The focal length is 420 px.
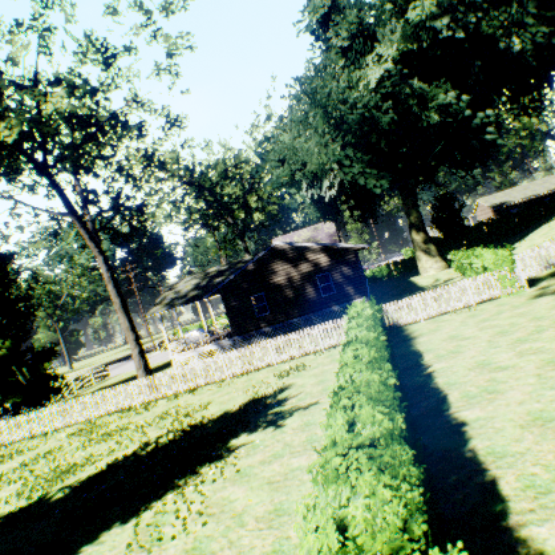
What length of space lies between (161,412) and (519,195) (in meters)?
58.8

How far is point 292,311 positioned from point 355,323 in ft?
53.8

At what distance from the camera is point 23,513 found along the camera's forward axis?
1308 cm

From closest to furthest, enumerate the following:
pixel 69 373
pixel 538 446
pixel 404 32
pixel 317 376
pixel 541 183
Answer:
pixel 538 446, pixel 317 376, pixel 404 32, pixel 541 183, pixel 69 373

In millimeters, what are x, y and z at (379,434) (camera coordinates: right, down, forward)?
(1349, 2041, 5535)

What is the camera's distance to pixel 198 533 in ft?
27.5

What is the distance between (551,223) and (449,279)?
8.30 m

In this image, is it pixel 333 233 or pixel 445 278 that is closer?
pixel 445 278

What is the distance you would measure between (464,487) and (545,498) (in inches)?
48.0

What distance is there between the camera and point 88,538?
9891 mm

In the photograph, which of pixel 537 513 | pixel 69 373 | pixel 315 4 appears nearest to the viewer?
pixel 537 513

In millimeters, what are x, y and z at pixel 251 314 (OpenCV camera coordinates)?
(-1699, 2589, 31348)

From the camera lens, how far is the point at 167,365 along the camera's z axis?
1481 inches

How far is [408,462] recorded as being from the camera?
4804 millimetres

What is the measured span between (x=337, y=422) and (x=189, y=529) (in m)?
4.48

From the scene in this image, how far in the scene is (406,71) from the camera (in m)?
25.6

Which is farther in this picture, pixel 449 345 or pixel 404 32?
pixel 404 32

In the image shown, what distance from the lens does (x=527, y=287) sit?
19453mm

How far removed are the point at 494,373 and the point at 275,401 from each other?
297 inches

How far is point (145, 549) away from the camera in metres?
8.54

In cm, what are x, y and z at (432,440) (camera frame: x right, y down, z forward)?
(317, 328, 849)

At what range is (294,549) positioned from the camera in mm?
6808
